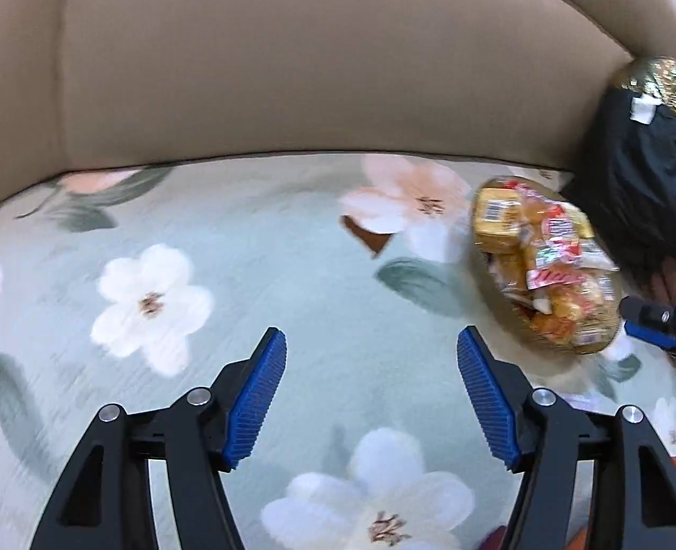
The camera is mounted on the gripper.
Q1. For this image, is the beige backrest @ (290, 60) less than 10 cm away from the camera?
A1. No.

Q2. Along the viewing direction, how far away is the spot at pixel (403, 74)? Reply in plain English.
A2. The depth of the spot at pixel (403, 74) is 34.3 cm.

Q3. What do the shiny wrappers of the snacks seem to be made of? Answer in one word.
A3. Plastic

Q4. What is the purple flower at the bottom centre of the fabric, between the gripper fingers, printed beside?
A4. The large flower at the bottom centre is white, not purple, and it is printed on a pale blue-green background.

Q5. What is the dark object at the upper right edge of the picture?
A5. It looks like a piece of black fabric or a black bag with a small white tag and something gold and glittery at its top.

